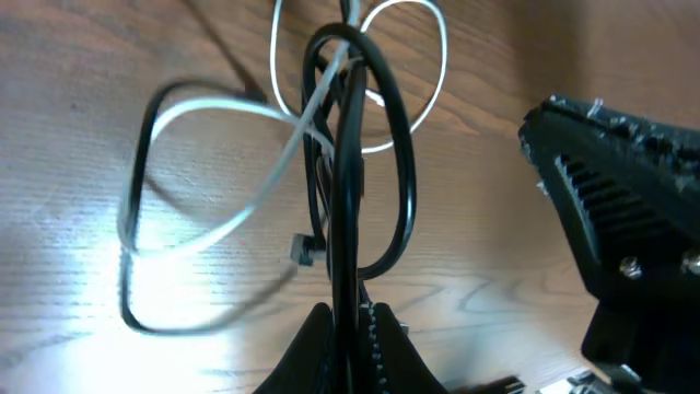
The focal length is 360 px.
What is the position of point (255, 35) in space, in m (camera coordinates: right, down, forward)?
(-0.063, -0.105, 0.229)

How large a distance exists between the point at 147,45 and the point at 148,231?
0.389 ft

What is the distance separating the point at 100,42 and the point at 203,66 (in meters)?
0.054

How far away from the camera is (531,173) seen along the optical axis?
42.9cm

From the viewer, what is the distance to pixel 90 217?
0.723 feet

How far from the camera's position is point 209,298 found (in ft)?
0.918

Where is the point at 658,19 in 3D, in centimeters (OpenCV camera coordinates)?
(38.9, -22.6, 44.7)

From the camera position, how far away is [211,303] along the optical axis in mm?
283

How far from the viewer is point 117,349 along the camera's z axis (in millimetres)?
259

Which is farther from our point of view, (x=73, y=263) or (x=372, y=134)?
(x=372, y=134)

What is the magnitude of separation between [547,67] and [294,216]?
1.018 ft

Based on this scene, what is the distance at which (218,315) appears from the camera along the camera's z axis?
28.9 centimetres

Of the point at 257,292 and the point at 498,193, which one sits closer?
the point at 257,292

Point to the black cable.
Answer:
(404, 164)

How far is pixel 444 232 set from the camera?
15.32 inches

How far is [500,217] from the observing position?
0.429 meters

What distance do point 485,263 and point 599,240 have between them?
0.333 meters

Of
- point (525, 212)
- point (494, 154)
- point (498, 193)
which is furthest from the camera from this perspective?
point (525, 212)
